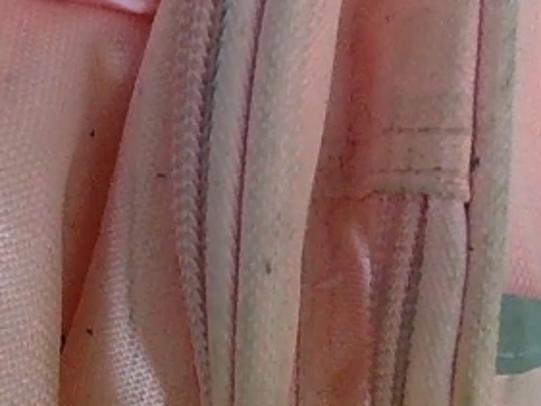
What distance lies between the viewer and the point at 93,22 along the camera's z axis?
0.322ft

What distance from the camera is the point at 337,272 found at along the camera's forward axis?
0.10 meters

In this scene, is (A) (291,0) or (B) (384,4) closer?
(A) (291,0)

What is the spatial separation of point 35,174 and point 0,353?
0.02 metres

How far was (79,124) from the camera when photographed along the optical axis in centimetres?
9.6

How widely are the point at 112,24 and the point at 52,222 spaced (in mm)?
28

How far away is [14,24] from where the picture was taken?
8.9 cm

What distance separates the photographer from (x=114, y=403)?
0.09 metres

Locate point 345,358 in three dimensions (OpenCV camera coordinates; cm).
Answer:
(1.0, 2.1, 10.4)

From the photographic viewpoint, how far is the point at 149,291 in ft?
0.30

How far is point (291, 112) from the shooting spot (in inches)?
3.14

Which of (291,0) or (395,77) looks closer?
(291,0)

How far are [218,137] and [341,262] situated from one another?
3.2 cm

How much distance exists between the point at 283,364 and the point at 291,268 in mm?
10

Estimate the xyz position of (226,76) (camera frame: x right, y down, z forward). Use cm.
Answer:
(-0.5, -1.4, 8.1)

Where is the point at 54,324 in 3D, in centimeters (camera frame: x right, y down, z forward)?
(-2.6, 1.5, 9.1)

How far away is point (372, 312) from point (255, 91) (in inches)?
1.51

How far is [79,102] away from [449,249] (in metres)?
0.05

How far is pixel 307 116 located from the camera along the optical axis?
0.08 m

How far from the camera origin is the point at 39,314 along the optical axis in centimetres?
8.9
